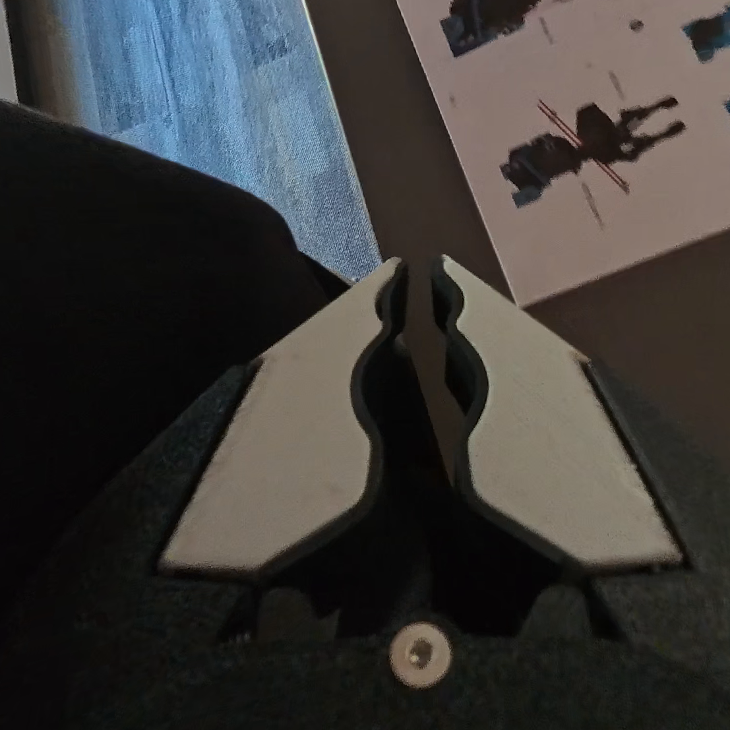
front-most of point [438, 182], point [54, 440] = point [54, 440]
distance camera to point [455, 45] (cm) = 23.8
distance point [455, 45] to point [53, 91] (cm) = 214.1
